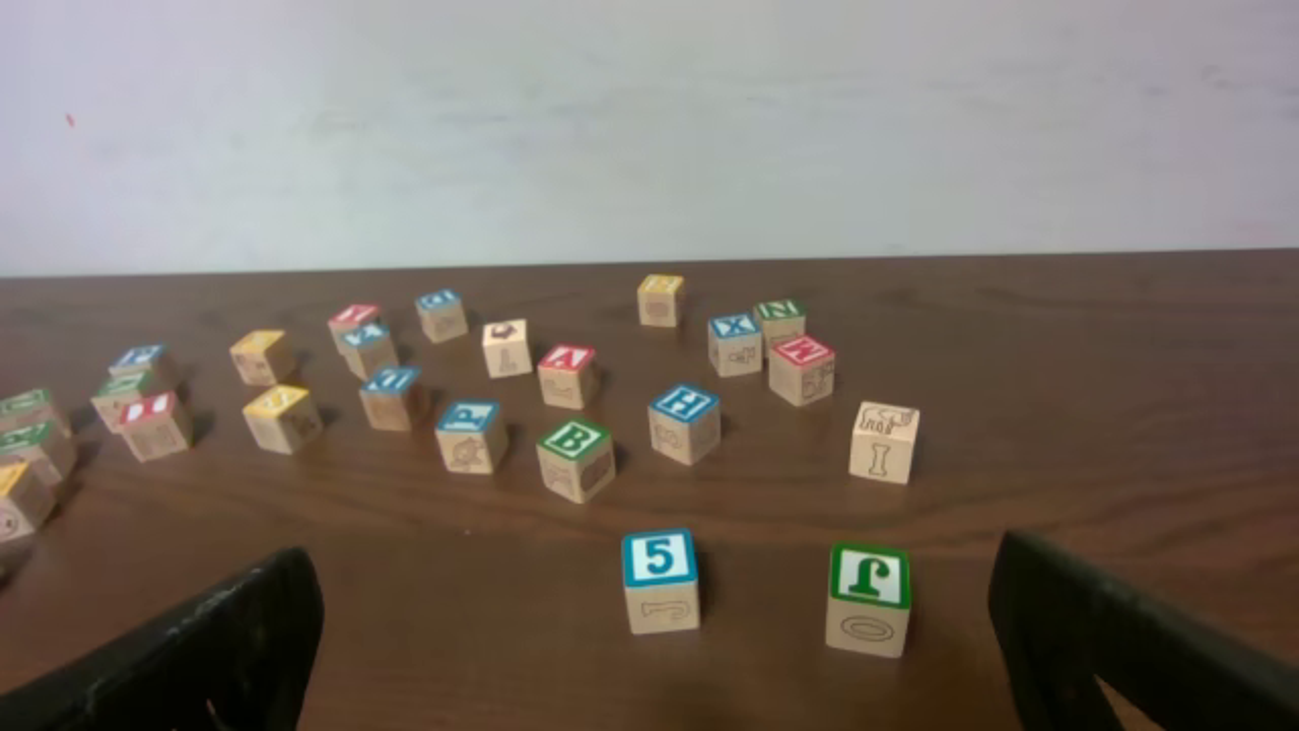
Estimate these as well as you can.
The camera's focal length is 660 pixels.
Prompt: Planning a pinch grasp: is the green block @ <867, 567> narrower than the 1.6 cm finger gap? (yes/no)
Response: No

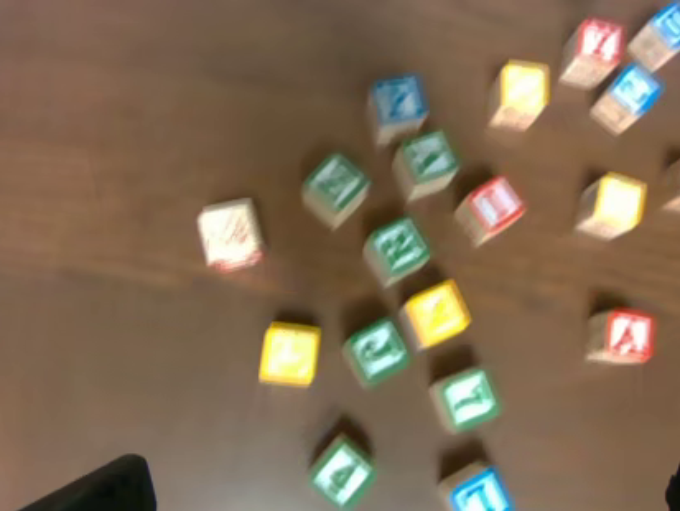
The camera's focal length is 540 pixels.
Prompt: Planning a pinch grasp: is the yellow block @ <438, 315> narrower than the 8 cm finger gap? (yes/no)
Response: Yes

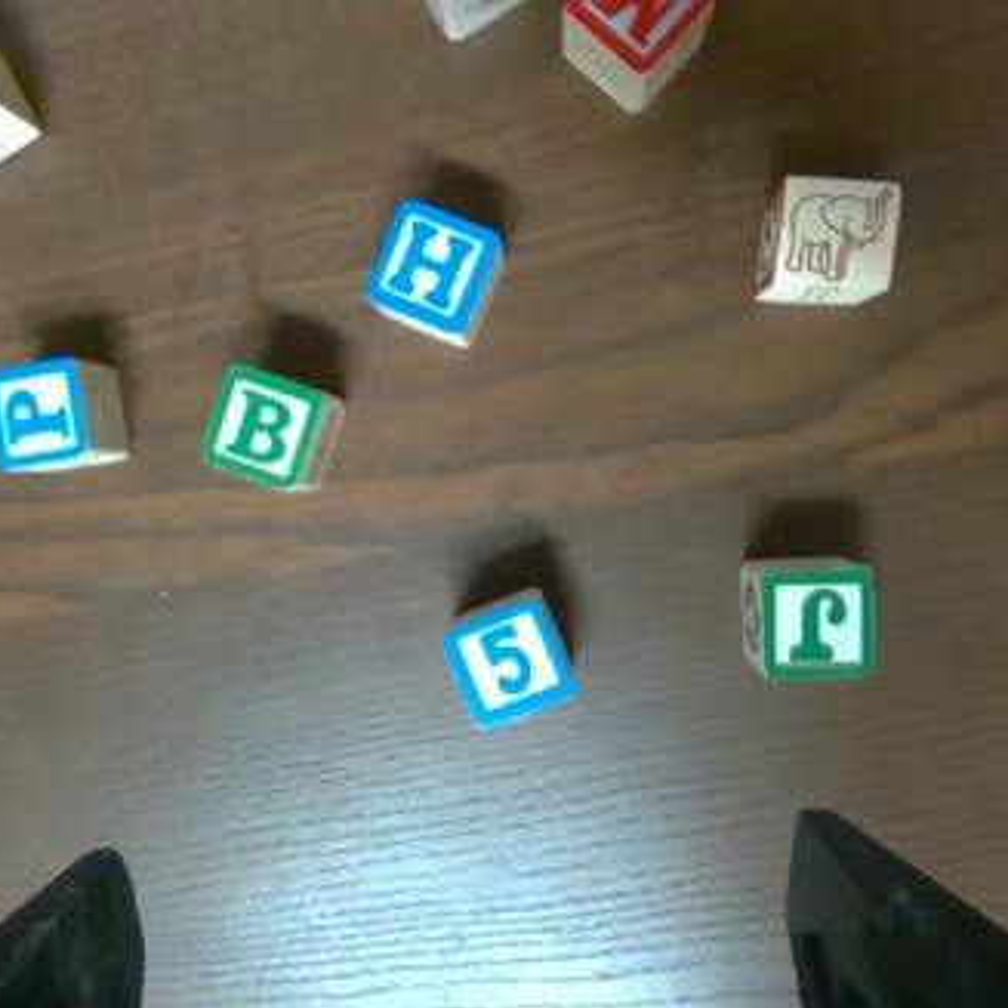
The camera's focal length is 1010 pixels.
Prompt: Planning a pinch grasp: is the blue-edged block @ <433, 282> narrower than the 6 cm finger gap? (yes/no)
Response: Yes

